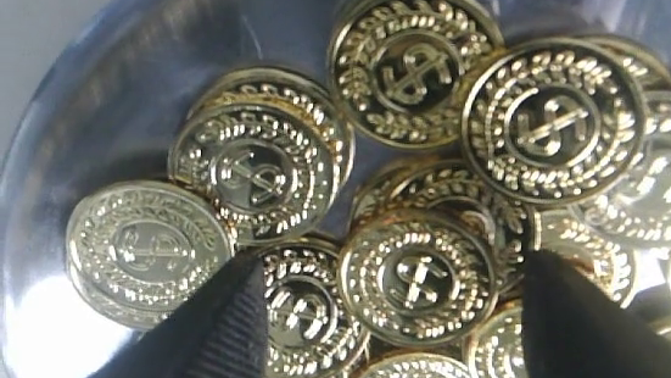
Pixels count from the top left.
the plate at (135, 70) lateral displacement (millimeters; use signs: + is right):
-51
